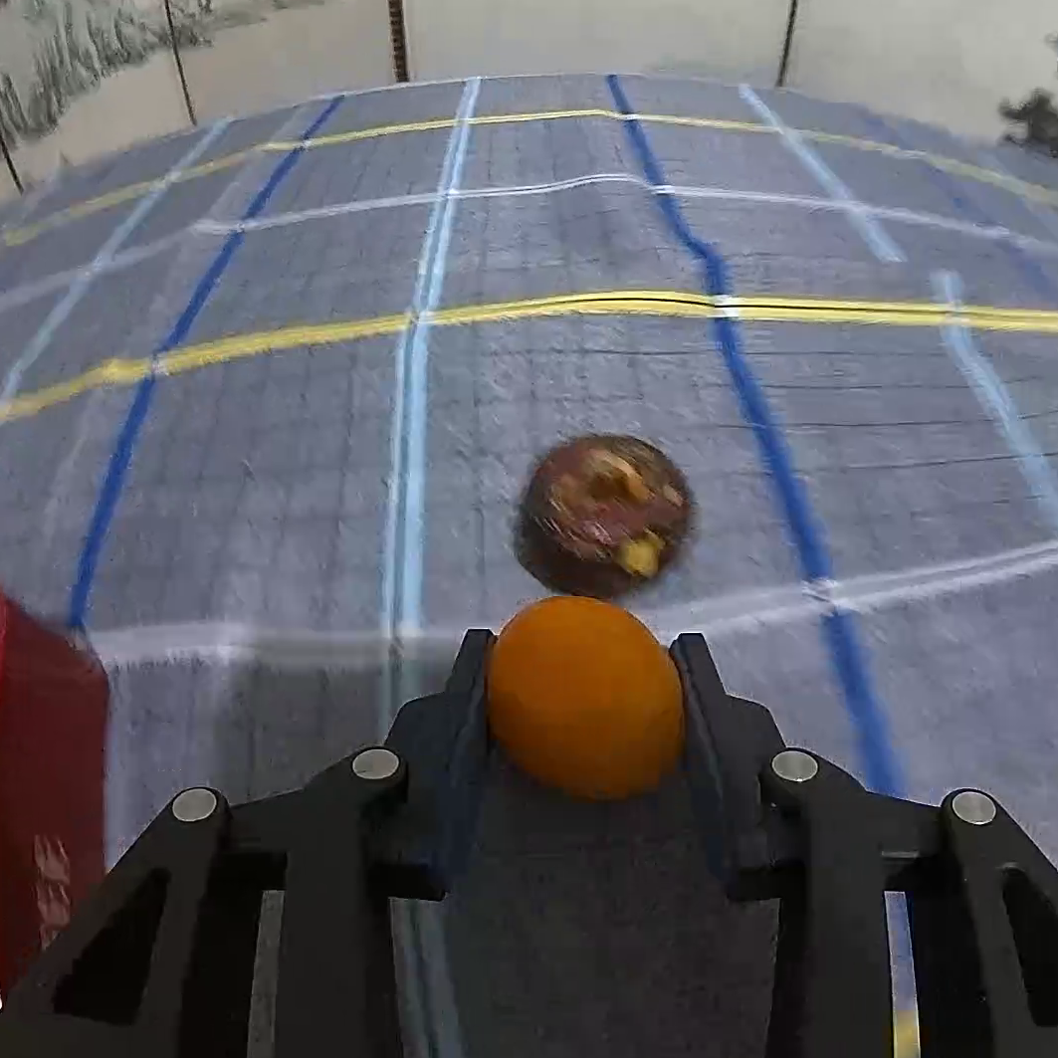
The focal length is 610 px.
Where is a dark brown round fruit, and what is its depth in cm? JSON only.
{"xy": [604, 514], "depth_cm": 12.7}
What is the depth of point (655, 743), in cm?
9.4
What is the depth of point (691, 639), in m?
0.109
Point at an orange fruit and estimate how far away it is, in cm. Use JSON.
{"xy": [581, 689], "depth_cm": 9.4}
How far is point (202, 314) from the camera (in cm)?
20.5
